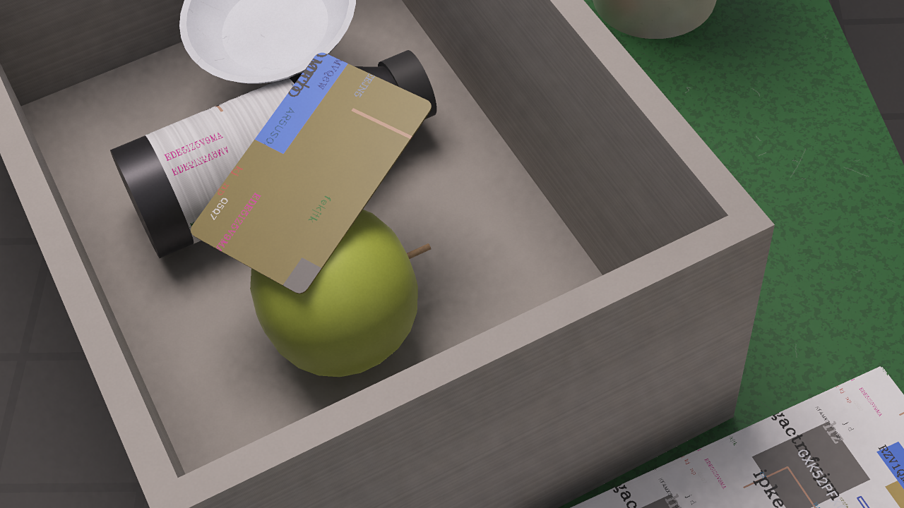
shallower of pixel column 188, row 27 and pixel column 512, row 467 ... Pixel column 512, row 467
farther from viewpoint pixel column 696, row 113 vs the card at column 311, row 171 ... Pixel column 696, row 113
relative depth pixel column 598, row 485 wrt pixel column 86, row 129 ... -4.5 inches
